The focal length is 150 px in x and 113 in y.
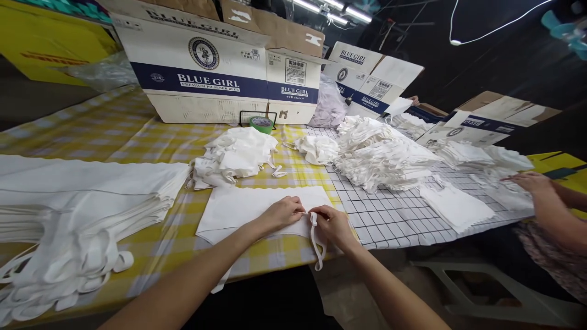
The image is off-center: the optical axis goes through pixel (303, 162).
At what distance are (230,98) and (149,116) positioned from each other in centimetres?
29.0

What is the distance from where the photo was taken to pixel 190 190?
0.34 meters

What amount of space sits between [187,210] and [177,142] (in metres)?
0.30

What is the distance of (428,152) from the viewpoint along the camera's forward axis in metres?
0.46

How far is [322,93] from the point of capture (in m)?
0.71

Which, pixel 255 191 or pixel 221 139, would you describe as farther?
pixel 221 139

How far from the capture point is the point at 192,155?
1.405ft

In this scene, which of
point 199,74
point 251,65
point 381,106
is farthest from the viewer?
point 381,106

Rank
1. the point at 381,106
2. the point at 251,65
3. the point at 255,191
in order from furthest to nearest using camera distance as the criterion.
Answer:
1. the point at 381,106
2. the point at 251,65
3. the point at 255,191

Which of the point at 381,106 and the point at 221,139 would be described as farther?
the point at 381,106

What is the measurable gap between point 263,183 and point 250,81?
19.19 inches

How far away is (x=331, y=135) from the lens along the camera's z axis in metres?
0.80

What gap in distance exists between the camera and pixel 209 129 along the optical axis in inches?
21.33

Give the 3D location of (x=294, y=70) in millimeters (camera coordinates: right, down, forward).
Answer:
(-34, -485, 575)

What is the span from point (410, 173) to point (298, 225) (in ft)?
1.32

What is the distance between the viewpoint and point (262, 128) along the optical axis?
0.61 metres

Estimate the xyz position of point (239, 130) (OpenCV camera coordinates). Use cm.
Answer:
(-20.4, -13.5, 46.5)

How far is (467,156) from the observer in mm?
866

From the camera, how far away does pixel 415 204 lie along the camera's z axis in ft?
1.77

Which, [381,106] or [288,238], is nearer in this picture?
[288,238]

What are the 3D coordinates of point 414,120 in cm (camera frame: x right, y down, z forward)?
(101.0, -49.8, 131.4)

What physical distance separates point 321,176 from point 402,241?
1.055ft

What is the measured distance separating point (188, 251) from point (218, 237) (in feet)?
0.16
